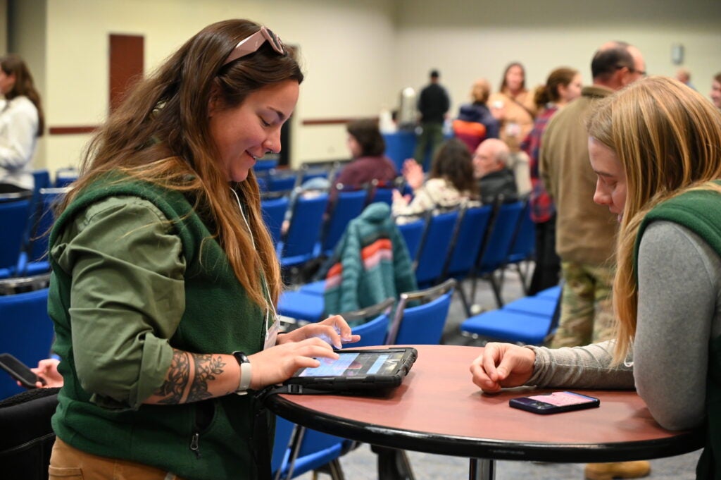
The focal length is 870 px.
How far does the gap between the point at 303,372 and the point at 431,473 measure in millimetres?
1910

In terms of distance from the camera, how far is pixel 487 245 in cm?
545

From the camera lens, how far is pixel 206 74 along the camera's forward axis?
1.52m

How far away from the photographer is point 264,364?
59.4 inches

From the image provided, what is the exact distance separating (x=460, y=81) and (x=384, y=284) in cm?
1356

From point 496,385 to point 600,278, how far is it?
79.2 inches

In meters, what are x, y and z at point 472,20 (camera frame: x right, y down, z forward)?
(2.09, -4.11, 16.25)

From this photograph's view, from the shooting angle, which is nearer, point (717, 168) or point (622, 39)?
point (717, 168)

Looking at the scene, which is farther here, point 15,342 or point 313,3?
point 313,3

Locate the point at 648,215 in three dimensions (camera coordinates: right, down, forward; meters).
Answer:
(0.45, -0.04, 1.37)

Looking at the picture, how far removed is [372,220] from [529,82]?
12745mm

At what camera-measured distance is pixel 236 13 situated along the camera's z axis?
12.8 meters

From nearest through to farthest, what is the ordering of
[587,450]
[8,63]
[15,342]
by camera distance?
[587,450]
[15,342]
[8,63]

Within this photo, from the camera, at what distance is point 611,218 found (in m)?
3.34

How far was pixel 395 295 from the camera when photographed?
11.7 feet

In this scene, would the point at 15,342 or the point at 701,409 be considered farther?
the point at 15,342

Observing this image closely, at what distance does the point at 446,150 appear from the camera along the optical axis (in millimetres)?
5613

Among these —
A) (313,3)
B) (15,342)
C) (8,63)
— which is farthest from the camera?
(313,3)

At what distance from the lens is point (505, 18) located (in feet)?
51.8

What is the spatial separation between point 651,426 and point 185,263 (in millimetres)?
817

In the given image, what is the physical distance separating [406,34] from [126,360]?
16291mm

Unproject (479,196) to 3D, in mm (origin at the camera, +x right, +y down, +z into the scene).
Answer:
(775, -285, 5676)

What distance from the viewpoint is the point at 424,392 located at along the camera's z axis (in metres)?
1.58
